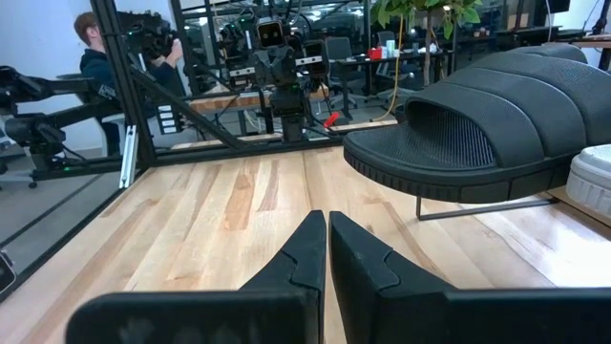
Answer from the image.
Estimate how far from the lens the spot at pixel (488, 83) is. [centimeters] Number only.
19.4
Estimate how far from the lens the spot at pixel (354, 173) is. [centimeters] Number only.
60.4
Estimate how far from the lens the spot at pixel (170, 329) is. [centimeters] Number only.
3.6
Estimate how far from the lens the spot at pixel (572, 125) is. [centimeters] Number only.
16.2
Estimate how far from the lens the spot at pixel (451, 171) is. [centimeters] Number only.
17.0
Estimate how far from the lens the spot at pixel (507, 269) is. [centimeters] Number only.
33.0
